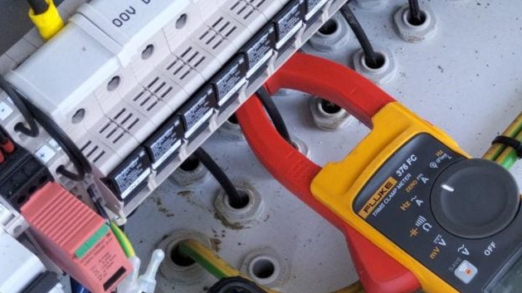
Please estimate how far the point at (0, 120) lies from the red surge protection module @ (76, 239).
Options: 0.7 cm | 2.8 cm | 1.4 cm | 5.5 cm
5.5 cm
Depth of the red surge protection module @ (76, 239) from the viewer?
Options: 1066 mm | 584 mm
584 mm
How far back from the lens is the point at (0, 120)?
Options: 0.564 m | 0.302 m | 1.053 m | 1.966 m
0.564 m
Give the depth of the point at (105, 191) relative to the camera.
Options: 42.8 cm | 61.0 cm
61.0 cm
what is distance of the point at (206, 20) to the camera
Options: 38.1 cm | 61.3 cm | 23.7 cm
61.3 cm
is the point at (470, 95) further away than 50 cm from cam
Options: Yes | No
Yes
